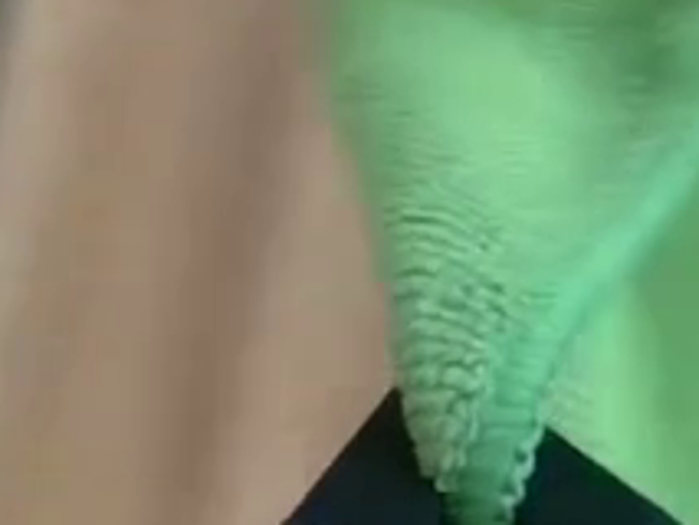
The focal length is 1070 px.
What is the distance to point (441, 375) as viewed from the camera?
8.8cm

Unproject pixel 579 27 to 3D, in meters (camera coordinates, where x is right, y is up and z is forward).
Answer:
(0.043, 0.044, 0.199)

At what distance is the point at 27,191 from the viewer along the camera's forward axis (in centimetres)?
29.1

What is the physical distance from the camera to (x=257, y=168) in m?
0.267

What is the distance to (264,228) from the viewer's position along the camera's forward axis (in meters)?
0.265

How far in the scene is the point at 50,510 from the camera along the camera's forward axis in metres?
0.281

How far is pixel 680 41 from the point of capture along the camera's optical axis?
0.640 feet

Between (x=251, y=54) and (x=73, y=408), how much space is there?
4.08 inches

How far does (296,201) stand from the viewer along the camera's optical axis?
0.263 meters

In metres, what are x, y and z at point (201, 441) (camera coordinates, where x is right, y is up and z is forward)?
(-0.037, -0.045, 0.267)

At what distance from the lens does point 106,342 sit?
27.9 cm

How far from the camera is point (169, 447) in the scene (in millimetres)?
270

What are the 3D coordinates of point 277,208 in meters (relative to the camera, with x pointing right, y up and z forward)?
(-0.018, 0.013, 0.264)
